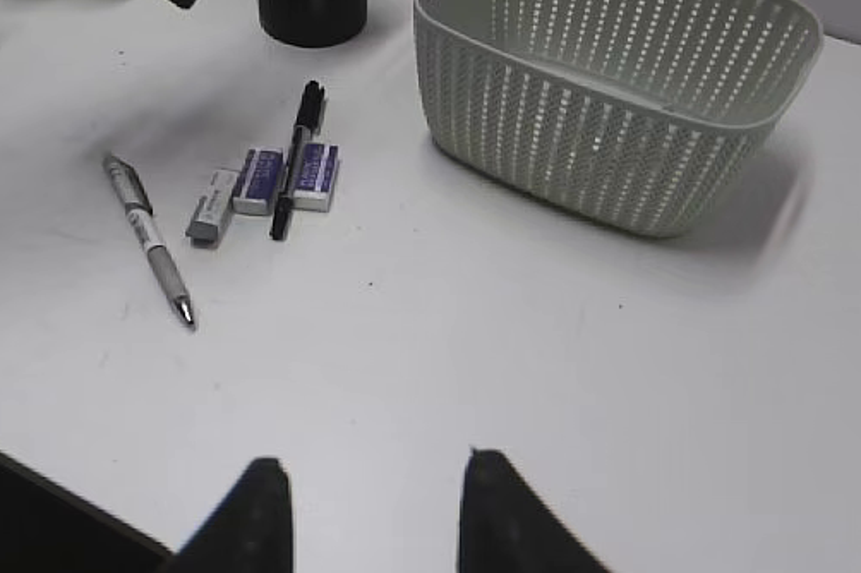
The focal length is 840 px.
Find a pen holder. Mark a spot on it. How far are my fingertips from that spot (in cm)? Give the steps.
Where the fingertips would meet: pixel (381, 523), depth ≈ 12.1 cm
Pen holder: pixel (314, 4), depth ≈ 55.9 cm
Forward = object depth - fingertip depth = 55.9 - 12.1 = 43.8 cm
Right of the fingertips ≈ -4.9 cm
Down from the fingertips ≈ -25.2 cm
Straight-line distance = sqrt(forward^2 + right^2 + down^2) = sqrt(43.8^2 + (-4.9)^2 + (-25.2)^2) = 50.8 cm
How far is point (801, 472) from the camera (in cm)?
38.5
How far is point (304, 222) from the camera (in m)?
0.47
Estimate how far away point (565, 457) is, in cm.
38.4
